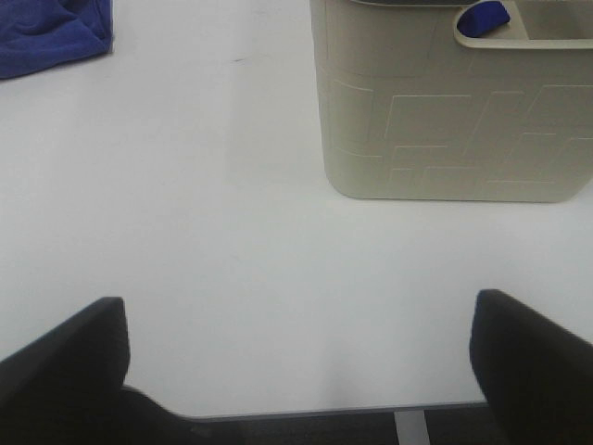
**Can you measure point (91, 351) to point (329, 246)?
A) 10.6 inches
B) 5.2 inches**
A)

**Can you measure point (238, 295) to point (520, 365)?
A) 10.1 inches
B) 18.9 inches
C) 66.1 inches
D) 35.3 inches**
A)

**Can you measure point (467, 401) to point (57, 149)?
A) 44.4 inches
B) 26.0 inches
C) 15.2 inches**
C)

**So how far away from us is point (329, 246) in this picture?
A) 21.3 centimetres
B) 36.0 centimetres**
B)

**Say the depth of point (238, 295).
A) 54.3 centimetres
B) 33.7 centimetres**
B)

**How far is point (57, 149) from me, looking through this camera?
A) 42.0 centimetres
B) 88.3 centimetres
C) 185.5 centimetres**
A)

